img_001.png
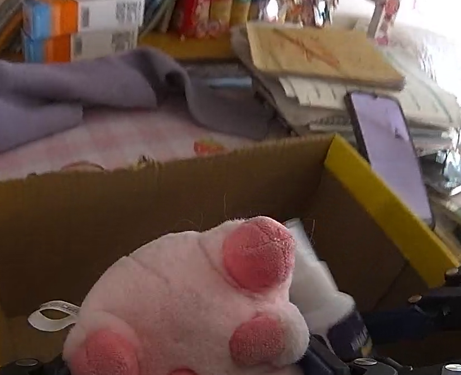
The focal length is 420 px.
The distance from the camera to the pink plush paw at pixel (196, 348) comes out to 10.7 cm.
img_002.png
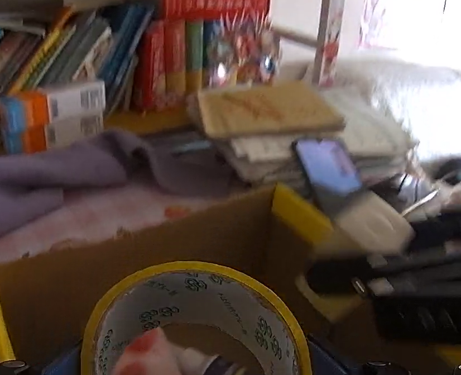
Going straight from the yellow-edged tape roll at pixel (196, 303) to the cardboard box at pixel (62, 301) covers 15.8 cm.
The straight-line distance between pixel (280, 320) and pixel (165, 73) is 63.9 cm.
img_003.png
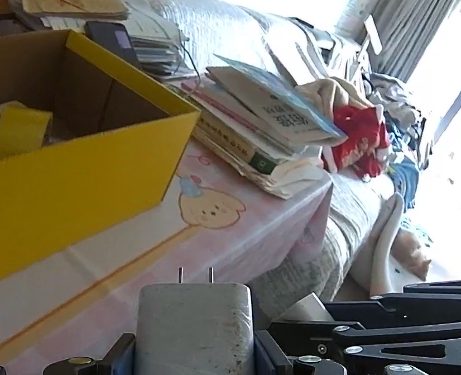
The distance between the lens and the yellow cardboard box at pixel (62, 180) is 28.4 cm.
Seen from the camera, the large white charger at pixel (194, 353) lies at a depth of 12.7 cm.
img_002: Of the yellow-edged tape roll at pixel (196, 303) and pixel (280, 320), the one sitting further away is the yellow-edged tape roll at pixel (196, 303).
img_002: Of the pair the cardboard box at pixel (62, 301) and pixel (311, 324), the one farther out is pixel (311, 324).
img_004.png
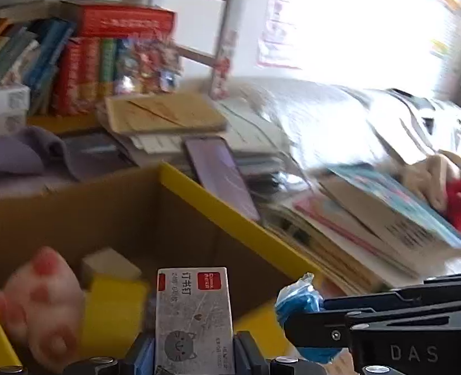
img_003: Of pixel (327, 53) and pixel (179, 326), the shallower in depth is pixel (179, 326).
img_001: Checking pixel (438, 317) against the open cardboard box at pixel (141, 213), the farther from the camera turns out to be the open cardboard box at pixel (141, 213).
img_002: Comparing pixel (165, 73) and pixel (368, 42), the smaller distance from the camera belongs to pixel (165, 73).
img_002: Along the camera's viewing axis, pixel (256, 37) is 68.7 cm out.
